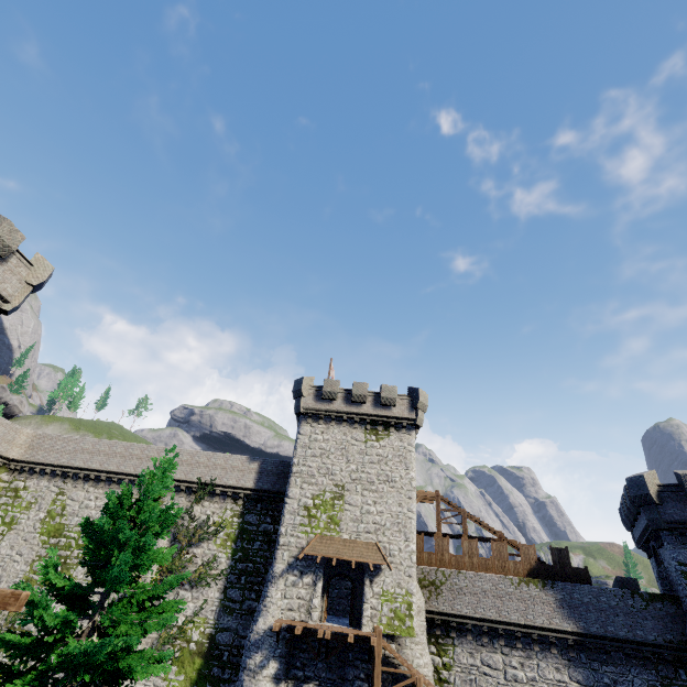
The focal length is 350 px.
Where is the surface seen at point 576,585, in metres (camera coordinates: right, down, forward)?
(15.39, 16.10, 23.42)

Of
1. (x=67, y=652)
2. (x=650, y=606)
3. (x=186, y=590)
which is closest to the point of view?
(x=67, y=652)

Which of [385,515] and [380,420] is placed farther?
[380,420]

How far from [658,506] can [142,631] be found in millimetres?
29169

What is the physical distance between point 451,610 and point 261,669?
1280 cm

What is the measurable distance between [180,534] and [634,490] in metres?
33.0

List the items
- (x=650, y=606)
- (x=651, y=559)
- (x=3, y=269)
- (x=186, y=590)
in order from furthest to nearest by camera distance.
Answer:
(x=651, y=559) > (x=186, y=590) > (x=650, y=606) > (x=3, y=269)

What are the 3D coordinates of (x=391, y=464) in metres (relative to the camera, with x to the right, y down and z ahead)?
(3.81, 9.75, 28.10)

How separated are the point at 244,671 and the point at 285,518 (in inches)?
333

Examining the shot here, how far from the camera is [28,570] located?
1032 inches

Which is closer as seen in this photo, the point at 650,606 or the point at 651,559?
the point at 650,606

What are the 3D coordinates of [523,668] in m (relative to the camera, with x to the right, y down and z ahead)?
(11.27, 20.50, 22.15)

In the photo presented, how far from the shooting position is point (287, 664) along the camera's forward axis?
2166 centimetres

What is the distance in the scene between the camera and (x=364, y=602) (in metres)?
22.9

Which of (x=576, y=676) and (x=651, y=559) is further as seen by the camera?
(x=651, y=559)

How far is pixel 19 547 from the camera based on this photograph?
1065 inches

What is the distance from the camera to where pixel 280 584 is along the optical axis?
23523 millimetres

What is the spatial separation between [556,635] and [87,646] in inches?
1051

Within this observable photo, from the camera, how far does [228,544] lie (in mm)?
27384

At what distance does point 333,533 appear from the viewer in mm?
25280

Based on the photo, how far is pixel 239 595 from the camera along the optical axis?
84.0 ft

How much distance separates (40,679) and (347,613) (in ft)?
85.5

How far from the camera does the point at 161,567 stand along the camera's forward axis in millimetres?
26180
